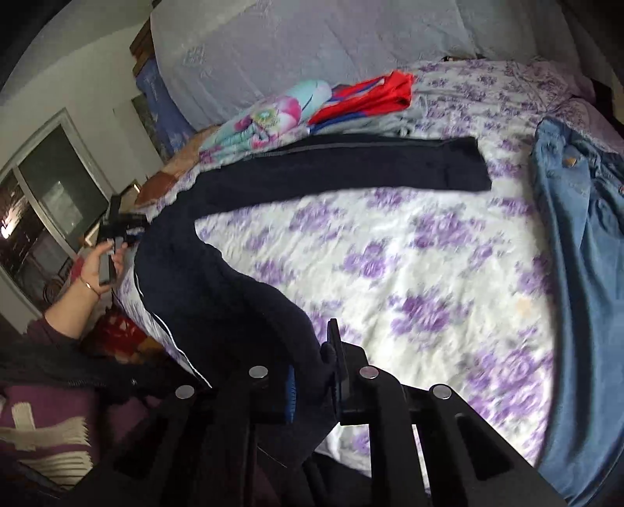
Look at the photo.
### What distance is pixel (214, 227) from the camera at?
407 mm

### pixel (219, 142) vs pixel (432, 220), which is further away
Pixel (219, 142)

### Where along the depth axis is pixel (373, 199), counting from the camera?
280 mm

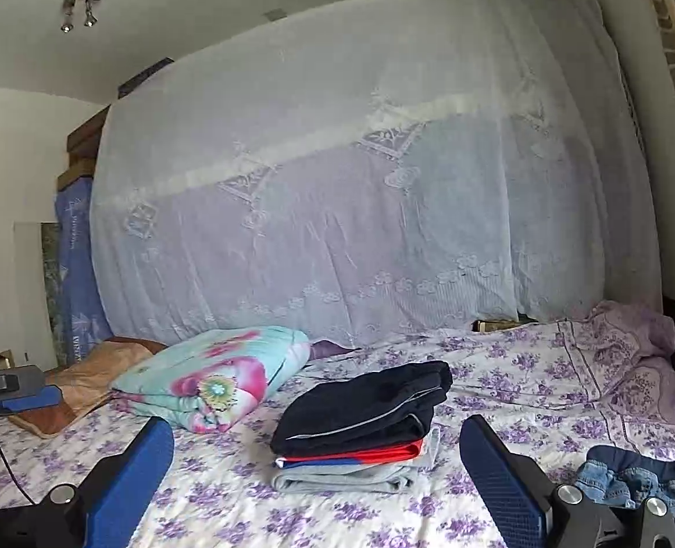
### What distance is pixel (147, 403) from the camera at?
759 mm

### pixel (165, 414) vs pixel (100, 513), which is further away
Pixel (165, 414)

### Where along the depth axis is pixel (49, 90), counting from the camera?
1408 mm

